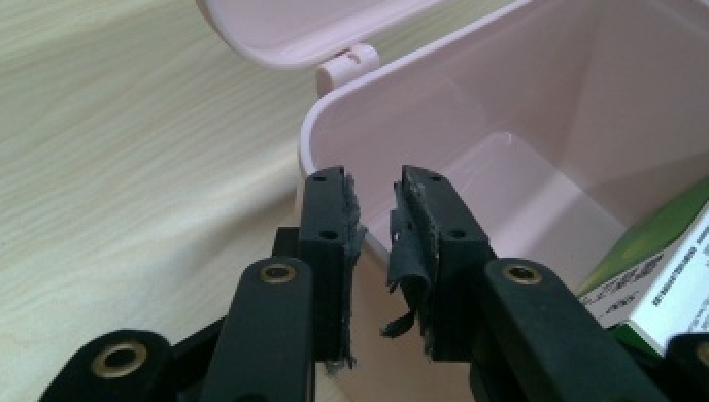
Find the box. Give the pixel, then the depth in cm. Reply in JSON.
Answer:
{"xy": [557, 91], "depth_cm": 27.6}

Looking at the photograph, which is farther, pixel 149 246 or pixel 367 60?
pixel 149 246

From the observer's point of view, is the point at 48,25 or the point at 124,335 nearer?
the point at 124,335

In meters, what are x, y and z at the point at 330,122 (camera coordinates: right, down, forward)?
(-0.007, -0.021, 0.121)

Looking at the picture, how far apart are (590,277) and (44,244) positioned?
28.7 cm

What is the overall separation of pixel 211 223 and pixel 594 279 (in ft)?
0.674

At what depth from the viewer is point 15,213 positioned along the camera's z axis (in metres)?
0.218

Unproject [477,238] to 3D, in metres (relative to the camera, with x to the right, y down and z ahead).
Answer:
(0.021, 0.006, 0.078)

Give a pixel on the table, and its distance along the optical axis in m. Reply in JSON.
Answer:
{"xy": [54, 143], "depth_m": 0.242}

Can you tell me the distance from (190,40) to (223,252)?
16.6 centimetres

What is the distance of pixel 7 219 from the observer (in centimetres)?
21.5

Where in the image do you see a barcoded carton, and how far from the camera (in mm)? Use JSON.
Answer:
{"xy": [703, 246], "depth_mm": 172}

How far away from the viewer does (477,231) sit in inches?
3.16

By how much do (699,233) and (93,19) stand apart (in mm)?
363

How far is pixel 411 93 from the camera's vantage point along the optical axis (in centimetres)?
16.4

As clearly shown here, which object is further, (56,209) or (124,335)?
(56,209)

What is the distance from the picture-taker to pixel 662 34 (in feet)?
0.730

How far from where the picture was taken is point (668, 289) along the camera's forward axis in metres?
0.158

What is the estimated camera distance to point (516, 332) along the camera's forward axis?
0.203 ft

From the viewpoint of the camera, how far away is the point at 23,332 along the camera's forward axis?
0.630 ft
